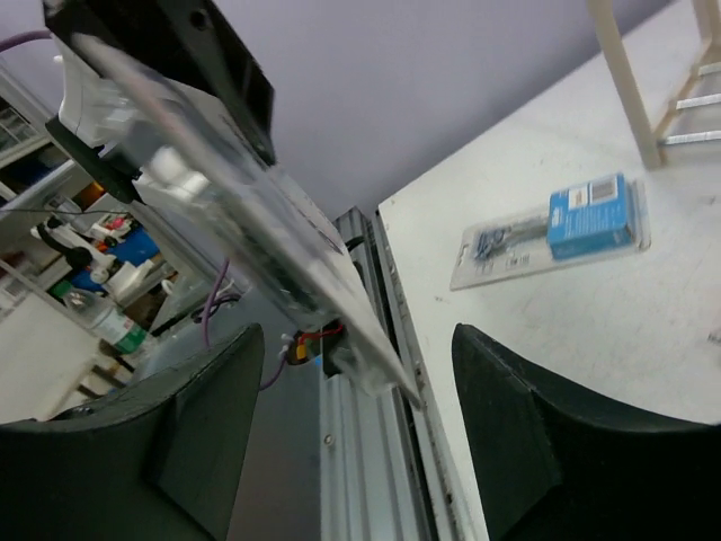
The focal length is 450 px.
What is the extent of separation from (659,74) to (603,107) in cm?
6.9

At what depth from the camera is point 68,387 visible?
1.223m

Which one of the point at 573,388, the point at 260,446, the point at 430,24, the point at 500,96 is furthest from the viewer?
the point at 500,96

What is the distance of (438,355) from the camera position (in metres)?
0.438

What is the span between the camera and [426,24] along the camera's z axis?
0.680m

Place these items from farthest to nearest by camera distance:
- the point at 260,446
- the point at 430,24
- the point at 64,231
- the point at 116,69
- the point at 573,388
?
1. the point at 64,231
2. the point at 430,24
3. the point at 260,446
4. the point at 116,69
5. the point at 573,388

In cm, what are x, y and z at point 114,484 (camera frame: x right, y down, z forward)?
(-3.4, 3.0, 6.1)

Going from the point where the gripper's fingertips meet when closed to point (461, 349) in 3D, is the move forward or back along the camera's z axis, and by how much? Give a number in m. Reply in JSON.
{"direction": "back", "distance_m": 0.019}

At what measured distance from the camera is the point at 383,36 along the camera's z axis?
0.684m

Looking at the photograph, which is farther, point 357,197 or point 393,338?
point 357,197

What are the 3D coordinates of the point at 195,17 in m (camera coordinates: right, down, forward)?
(-0.086, -0.132, 0.231)

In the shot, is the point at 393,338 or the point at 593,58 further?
the point at 593,58

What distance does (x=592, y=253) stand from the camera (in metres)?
0.406

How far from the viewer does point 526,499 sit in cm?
7.9

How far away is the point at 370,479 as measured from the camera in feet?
1.257

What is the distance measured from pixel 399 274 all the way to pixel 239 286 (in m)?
0.396

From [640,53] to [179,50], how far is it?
63.2cm

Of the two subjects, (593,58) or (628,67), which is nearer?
(628,67)

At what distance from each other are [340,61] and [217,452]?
70.0 centimetres

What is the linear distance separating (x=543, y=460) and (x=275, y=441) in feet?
1.546

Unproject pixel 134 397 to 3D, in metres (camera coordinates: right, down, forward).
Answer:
(-0.043, 0.024, 0.084)

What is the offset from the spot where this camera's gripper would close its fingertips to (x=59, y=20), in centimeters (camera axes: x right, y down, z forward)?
(-14.5, -14.1, 6.7)

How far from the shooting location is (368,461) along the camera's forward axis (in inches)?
15.66

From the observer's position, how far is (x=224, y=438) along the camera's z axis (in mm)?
108

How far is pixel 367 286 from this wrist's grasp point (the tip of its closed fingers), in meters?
0.449

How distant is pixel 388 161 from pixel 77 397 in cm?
108.8

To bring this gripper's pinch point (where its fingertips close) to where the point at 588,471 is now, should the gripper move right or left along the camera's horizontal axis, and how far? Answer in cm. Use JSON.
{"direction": "right", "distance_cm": 3.3}
